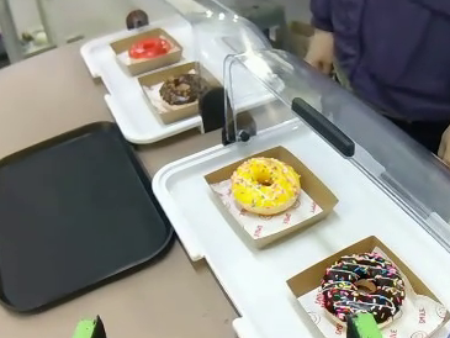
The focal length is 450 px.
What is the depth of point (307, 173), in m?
0.61
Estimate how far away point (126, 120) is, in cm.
74.3
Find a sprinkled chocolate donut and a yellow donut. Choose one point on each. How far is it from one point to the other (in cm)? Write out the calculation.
Sprinkled chocolate donut: at (365, 281), depth: about 46.7 cm
Yellow donut: at (266, 185), depth: about 60.5 cm
Gap across the image: about 14.7 cm
Depth gap = 60.5 - 46.7 = 13.8 cm
Total distance = sqrt(gap across the image^2 + depth gap^2) = sqrt(14.7^2 + 13.8^2) = 20.2 cm
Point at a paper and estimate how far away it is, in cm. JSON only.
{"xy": [419, 318], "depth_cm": 43.7}
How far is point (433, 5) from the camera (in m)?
0.62
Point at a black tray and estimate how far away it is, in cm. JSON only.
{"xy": [74, 216], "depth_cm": 60.7}
